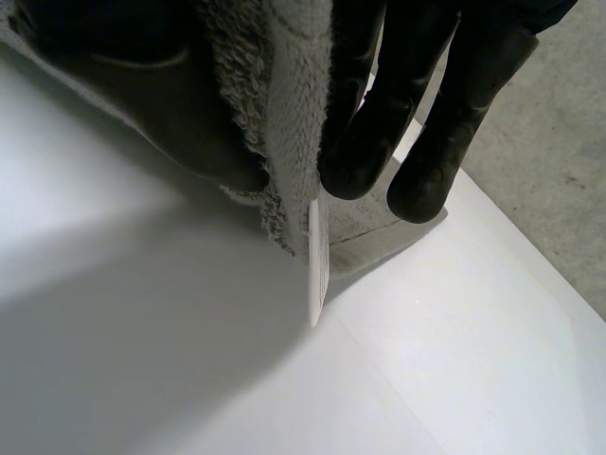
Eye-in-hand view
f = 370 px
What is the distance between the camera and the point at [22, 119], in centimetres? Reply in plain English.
The distance between the lens and the point at [22, 119] is 16.1 cm.
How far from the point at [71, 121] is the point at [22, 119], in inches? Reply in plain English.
Measured point to point, the point at [22, 119] and the point at [71, 121] are 0.8 in apart.
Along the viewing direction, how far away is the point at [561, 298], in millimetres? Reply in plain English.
The depth of the point at [561, 298] is 514 mm.
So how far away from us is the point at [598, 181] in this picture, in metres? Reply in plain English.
The point at [598, 181] appears at a camera distance of 0.560 m.
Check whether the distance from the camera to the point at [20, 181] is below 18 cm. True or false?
true
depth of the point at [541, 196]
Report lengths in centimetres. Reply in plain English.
The camera sees the point at [541, 196] at a depth of 60.4 cm.
